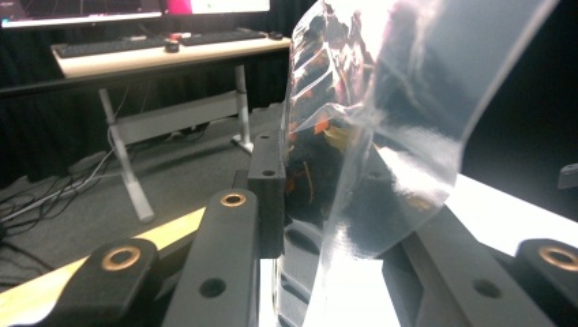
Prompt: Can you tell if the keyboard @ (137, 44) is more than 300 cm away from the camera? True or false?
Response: false

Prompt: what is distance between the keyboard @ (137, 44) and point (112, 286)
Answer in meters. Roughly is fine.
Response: about 1.55 m

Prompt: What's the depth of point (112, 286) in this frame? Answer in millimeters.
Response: about 53 mm

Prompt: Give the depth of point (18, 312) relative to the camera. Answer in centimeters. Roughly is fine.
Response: about 34 cm

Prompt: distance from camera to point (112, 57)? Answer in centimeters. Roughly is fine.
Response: about 114 cm

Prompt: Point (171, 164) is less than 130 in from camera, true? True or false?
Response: true

